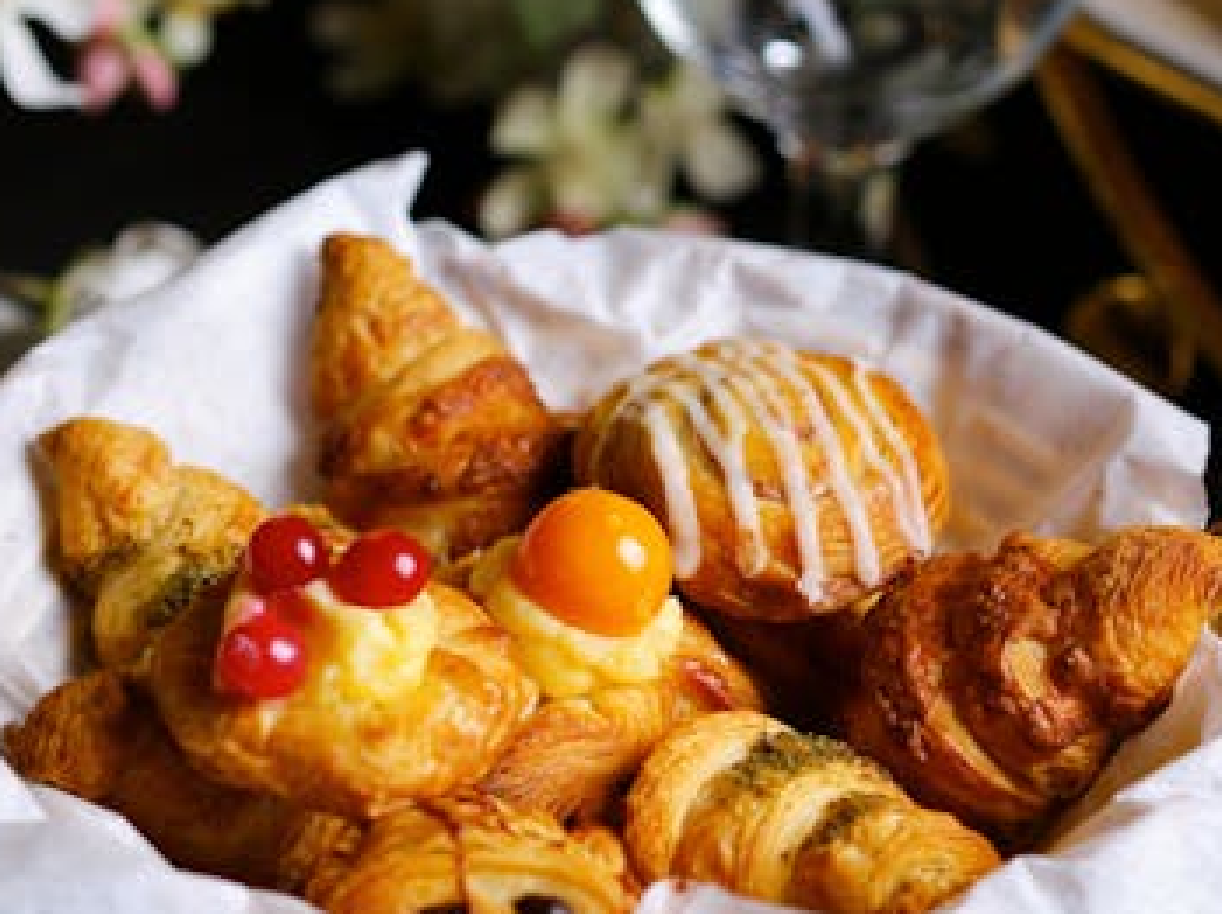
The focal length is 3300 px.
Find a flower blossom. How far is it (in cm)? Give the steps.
Location: (611, 148)
Edge pixels: (502, 155), (740, 138)
Size in the image = sqrt((740 - 502)**2 + (155 - 138)**2) = 239 px
Actual size ~ 6.4 cm
Depth = focal length * actual size / size in the image = 3300 * 6.4 / 239 = 88.4 cm
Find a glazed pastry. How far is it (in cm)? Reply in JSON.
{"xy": [1034, 667], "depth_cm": 61.7}
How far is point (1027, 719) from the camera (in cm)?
61.1
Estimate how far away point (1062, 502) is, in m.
0.693
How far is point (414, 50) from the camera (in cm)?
96.5
